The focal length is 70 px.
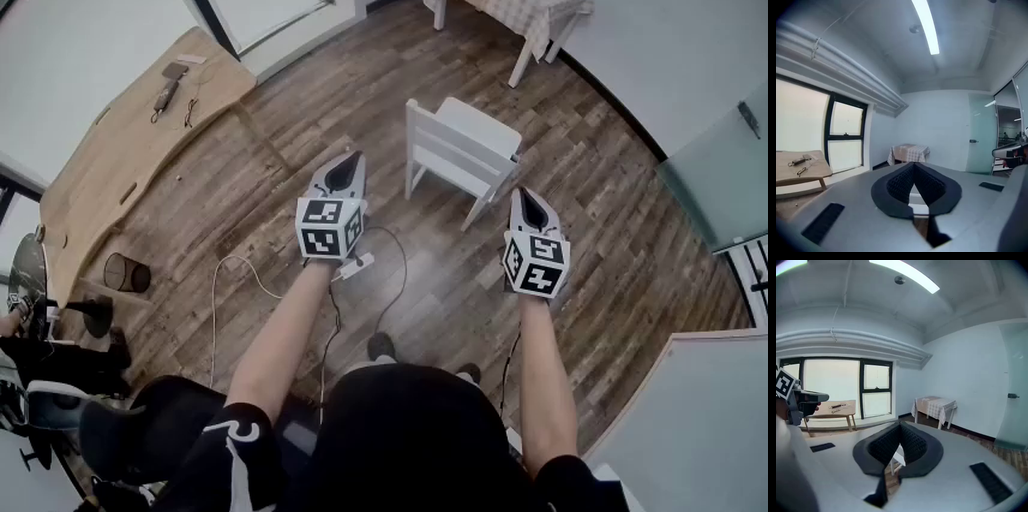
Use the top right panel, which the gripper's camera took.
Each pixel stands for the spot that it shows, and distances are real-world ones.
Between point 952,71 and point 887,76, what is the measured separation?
2.140 meters

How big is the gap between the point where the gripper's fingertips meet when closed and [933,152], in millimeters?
2135

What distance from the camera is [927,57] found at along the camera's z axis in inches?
63.63

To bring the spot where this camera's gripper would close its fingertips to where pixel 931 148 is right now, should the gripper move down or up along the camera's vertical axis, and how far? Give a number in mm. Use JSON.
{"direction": "down", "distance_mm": 613}

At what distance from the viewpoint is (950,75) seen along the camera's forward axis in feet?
6.104

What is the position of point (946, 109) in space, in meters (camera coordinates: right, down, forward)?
(1.269, -0.465, 1.851)

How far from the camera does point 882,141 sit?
7.275ft

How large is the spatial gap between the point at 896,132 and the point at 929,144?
116.1 centimetres

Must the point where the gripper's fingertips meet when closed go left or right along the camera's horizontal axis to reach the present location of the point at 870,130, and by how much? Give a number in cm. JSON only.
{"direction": "left", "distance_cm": 79.4}

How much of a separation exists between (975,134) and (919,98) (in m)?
1.971

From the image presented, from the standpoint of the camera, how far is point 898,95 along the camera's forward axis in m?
1.876

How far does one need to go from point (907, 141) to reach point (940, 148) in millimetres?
1032

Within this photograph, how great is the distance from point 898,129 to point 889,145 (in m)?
0.634

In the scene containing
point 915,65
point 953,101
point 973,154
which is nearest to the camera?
point 973,154

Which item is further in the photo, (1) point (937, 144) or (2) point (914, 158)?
(1) point (937, 144)

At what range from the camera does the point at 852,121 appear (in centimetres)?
169.2

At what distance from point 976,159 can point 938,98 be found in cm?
202.2

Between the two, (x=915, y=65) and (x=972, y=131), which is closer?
(x=972, y=131)

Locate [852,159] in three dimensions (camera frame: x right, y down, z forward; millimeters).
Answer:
(-1279, 842, 1677)

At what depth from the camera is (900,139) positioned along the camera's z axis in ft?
8.162

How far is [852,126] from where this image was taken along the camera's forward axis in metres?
1.699

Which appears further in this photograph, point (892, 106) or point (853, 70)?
point (892, 106)

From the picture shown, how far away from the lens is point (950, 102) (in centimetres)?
182.0

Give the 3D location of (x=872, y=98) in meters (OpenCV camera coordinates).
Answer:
(-0.744, -0.689, 1.784)

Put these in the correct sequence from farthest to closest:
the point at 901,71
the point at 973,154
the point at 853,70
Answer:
the point at 901,71
the point at 973,154
the point at 853,70

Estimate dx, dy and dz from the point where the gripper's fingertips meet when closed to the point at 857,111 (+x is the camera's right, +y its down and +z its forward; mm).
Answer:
(-1166, -413, 1660)

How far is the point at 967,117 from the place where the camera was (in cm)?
155.5
